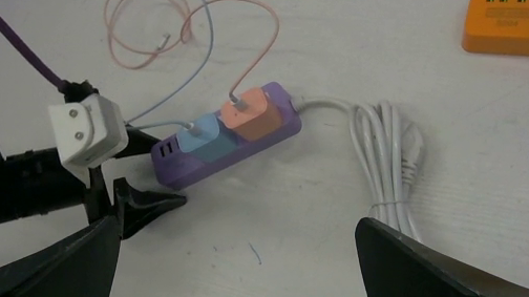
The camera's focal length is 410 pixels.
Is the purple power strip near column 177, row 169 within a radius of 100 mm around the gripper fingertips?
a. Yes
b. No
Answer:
b
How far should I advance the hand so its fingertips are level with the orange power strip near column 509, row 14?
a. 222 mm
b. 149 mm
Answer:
a
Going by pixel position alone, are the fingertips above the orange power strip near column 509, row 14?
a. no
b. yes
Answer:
a
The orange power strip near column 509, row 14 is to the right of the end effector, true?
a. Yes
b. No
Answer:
a
